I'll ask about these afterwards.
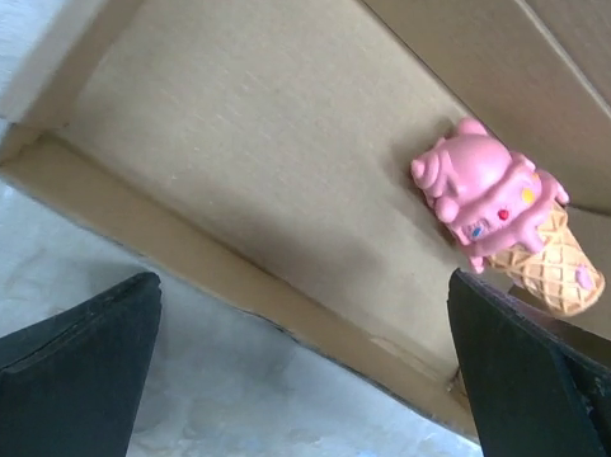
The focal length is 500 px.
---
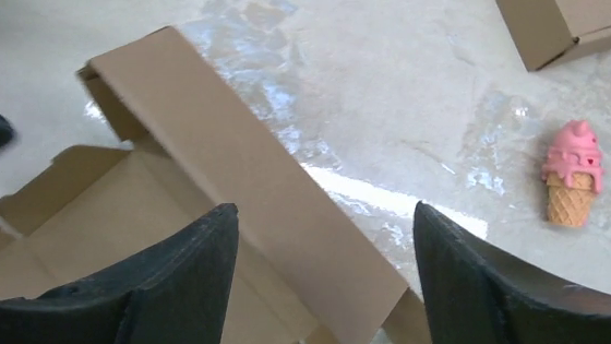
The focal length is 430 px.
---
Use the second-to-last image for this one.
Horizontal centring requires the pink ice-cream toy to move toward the left.
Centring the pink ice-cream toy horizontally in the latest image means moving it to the left.
